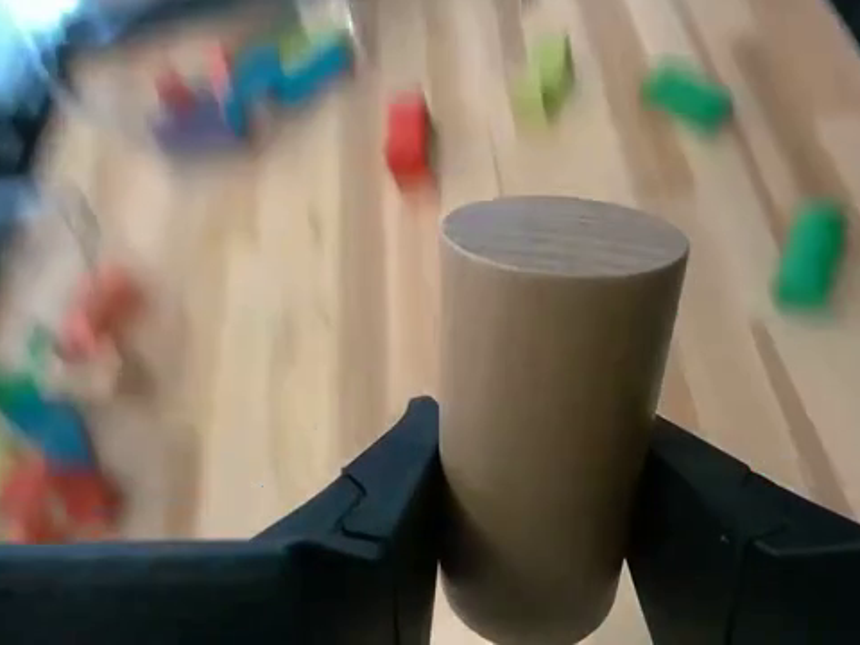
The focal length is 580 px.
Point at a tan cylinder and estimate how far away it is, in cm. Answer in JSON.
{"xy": [561, 267], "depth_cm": 6.7}
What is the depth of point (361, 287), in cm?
41.8
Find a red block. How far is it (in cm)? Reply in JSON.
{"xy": [411, 119], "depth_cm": 44.4}
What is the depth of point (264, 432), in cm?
38.0
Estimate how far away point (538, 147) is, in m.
0.442
